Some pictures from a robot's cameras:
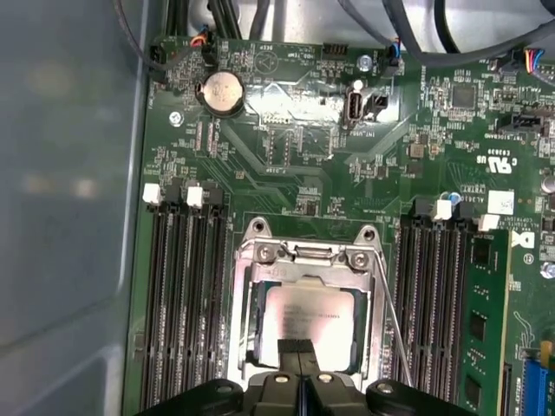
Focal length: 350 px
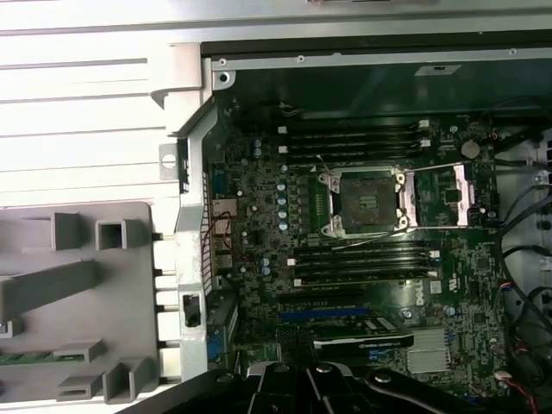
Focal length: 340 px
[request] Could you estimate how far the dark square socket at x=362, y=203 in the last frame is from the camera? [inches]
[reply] 14.3
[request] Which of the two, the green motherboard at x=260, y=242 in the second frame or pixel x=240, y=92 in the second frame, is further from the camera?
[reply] green motherboard at x=260, y=242 in the second frame
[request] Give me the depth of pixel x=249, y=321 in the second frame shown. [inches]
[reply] 14.0
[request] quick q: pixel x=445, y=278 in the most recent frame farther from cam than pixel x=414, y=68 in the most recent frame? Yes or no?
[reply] yes
